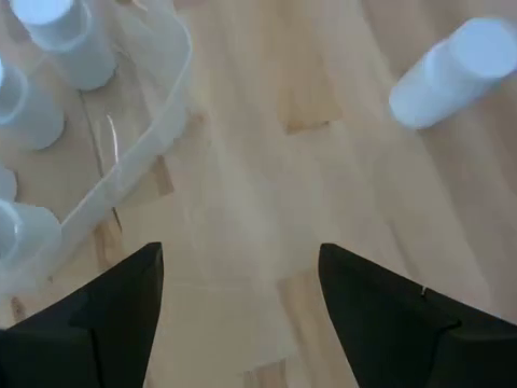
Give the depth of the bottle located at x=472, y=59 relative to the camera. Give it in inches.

The camera is separated from the bottle located at x=472, y=59 by 7.6 in.

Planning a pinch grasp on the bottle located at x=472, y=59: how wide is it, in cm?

From the image, the width of the bottle located at x=472, y=59 is estimated at 4.0 cm.

